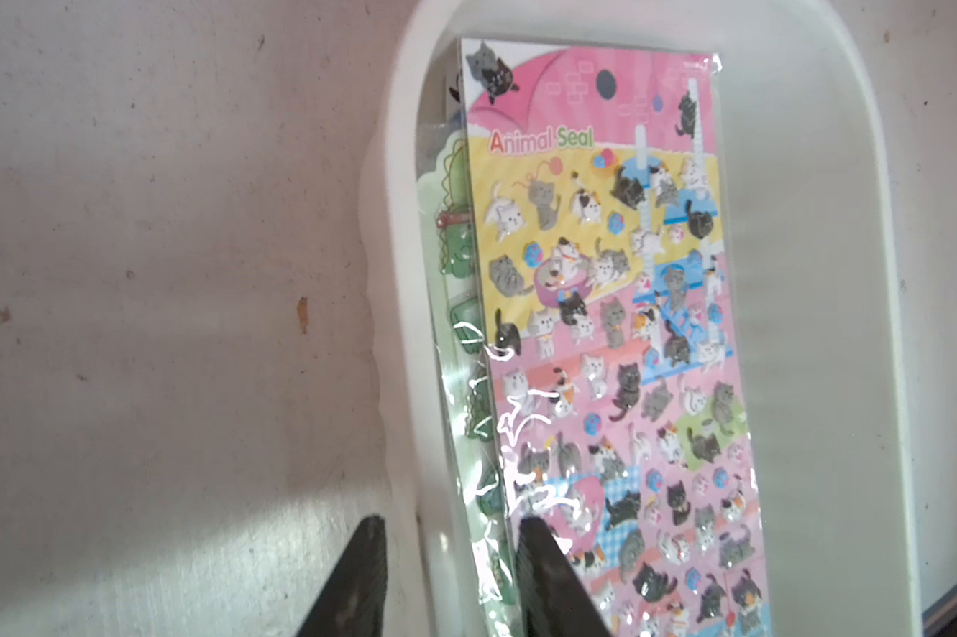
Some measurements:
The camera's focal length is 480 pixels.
Q: Measure the gap from the fingertips to the sticker sheet at 621,421. (Unit: m) Roughly is fine.
A: 0.08
